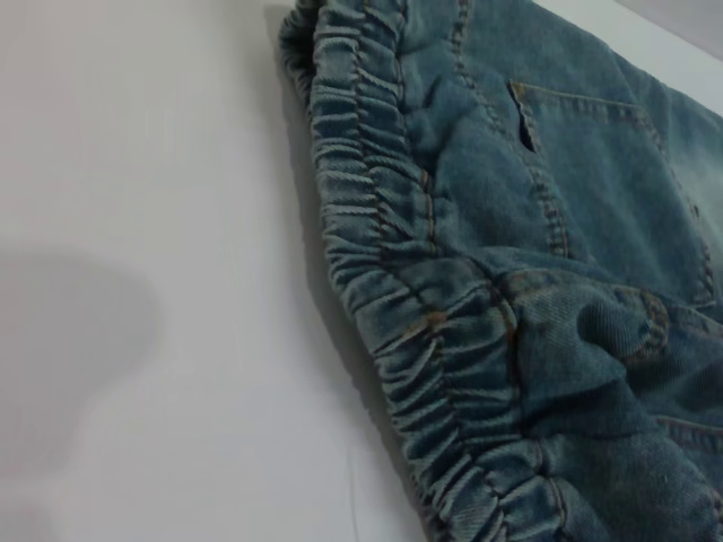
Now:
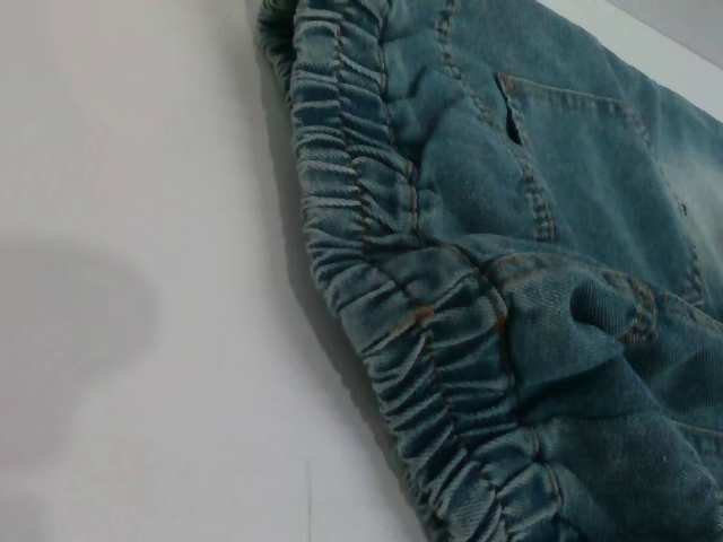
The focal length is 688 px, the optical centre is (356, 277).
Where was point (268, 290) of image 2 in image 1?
[288, 294]
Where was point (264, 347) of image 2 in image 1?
[285, 347]
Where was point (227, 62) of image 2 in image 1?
[249, 76]
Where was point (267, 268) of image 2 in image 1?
[287, 272]
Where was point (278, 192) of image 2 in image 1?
[297, 200]
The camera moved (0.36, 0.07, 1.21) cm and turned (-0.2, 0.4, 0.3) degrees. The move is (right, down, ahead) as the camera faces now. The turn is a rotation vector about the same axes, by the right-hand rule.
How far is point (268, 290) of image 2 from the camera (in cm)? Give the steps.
Match in image 1: (288, 294)
Lens distortion: small
Corrected for the turn = (288, 294) rotated by (0.2, -0.4, -0.3) degrees = (283, 292)
Disparity in x = 283 - 268 = 15 px
Pixels from centre = 283 - 356 = -73 px
Depth = (focal length * move right - pixels from centre * move ahead) / disparity = (688 * 0.36 - (-73) * 1.21) / 15 = (247.68 - (-88.33)) / 15 = 336.01 / 15 = 22.4 cm
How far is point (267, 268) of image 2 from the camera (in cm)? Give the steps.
Match in image 1: (287, 272)
Lens distortion: small
Corrected for the turn = (287, 272) rotated by (0.2, -0.4, -0.3) degrees = (282, 270)
Disparity in x = 282 - 267 = 15 px
Pixels from centre = 282 - 356 = -74 px
Depth = (focal length * move right - pixels from centre * move ahead) / disparity = (688 * 0.36 - (-74) * 1.21) / 15 = (247.68 - (-89.54)) / 15 = 337.22 / 15 = 22.5 cm
